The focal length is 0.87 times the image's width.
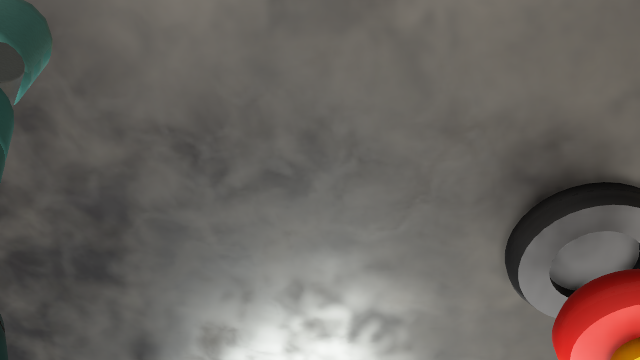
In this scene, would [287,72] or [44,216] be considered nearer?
[287,72]

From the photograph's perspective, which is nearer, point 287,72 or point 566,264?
point 287,72

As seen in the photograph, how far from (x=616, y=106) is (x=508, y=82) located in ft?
0.215

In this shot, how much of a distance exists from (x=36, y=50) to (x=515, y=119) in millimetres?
283

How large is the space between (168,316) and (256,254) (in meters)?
0.100

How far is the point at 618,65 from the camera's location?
12.28 inches

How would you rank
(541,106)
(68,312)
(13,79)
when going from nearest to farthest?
(13,79) → (541,106) → (68,312)

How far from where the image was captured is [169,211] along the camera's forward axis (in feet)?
1.268

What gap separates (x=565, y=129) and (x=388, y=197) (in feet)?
0.378

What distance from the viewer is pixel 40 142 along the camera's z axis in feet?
1.192

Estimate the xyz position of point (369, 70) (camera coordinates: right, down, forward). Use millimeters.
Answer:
(29, -63, 323)

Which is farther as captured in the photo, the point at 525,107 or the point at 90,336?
the point at 90,336

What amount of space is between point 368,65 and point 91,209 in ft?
0.714

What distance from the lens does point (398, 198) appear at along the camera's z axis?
368 mm

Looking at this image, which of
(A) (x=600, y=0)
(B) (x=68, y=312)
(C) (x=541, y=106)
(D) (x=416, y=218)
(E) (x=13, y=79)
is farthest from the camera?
(B) (x=68, y=312)

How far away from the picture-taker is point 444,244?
0.386 metres

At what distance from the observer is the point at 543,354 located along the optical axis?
1.433ft

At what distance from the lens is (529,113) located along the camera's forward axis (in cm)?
33.1

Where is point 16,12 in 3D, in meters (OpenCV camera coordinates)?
(-0.059, -0.032, 0.108)

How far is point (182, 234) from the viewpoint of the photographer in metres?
0.396

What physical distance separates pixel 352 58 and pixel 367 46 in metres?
0.011

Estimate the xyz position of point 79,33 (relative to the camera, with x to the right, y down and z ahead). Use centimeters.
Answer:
(-13.9, -8.5, 32.2)

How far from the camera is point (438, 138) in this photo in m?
0.343
